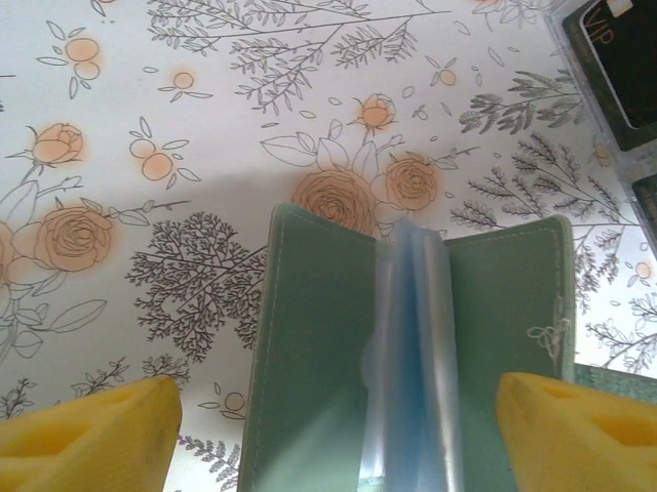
Question: How far is the holder at (411, 339) to the rack at (615, 156)? No need to be exact.
Answer: ~18 cm

Question: Please compare the spot at (90, 442) and the rack at (615, 156) and say which is nearer to the camera.
Answer: The spot at (90, 442)

Question: Find how much deeper the spot at (410, 70) is than the spot at (359, 350) in this image. No need to be exact.
Answer: ~8 cm

Question: 20 cm — is the holder at (411, 339) closer than that to the camera?
Answer: Yes

Question: Estimate the camera's range to the spot at (429, 64). No need to be exact.
Answer: ~21 cm

